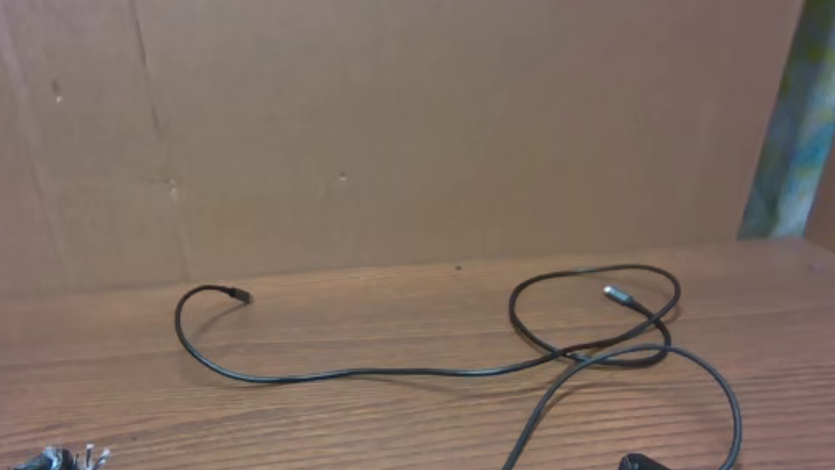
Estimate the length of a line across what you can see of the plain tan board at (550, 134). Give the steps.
Physical span ≈ 66.4 cm
Opposite edges: (167, 134), (762, 134)
Apparent span = 762 - 167 = 595 px
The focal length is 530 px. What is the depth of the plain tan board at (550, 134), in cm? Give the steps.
Distance = focal length · physical span / apparent span = 530 · 66.4 / 595 = 59.1 cm
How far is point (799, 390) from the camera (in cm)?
38.7
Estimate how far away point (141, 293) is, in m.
0.62
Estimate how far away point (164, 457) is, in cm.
37.2
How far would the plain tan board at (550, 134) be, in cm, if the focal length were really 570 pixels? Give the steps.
Distance = focal length · physical span / apparent span = 570 · 66.4 / 595 = 63.6 cm
